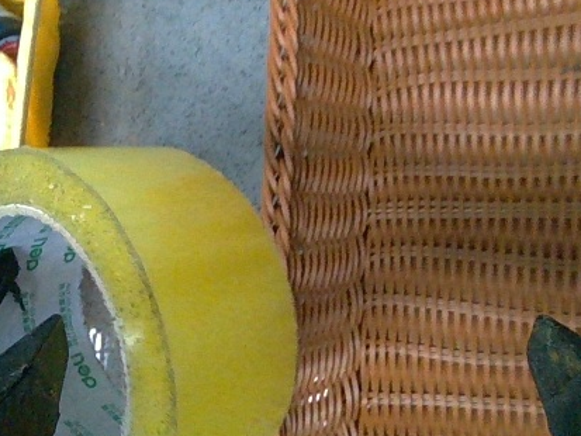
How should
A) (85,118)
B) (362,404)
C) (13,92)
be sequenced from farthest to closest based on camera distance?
(85,118)
(13,92)
(362,404)

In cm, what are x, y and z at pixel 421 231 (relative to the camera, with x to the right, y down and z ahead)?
(6.2, 0.6, 27.7)

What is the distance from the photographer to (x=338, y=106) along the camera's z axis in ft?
0.90

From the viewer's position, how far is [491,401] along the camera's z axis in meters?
0.26

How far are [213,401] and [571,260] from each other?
188mm

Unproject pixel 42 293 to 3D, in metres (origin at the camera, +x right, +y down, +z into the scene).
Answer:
(-0.082, 0.025, 0.179)

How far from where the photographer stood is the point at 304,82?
0.25 m

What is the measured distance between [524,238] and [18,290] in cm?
21.1

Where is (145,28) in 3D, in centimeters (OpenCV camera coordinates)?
(-9.6, -12.5, 35.9)

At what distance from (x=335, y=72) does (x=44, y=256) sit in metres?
0.16

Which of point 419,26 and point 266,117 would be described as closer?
point 266,117

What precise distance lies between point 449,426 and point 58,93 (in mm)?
318

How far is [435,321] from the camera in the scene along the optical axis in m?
0.27

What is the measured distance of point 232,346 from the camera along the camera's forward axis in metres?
0.14

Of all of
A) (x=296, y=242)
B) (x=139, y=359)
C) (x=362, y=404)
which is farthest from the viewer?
(x=362, y=404)

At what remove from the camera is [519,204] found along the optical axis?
26.2 cm

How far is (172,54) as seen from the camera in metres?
0.35

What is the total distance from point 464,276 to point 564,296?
0.135 feet

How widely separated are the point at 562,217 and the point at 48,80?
1.022 ft

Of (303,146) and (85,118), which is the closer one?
(303,146)

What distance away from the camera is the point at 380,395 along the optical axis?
27.5 cm

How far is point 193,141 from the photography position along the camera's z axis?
33.5 cm

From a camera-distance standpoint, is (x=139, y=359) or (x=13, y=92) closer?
(x=139, y=359)
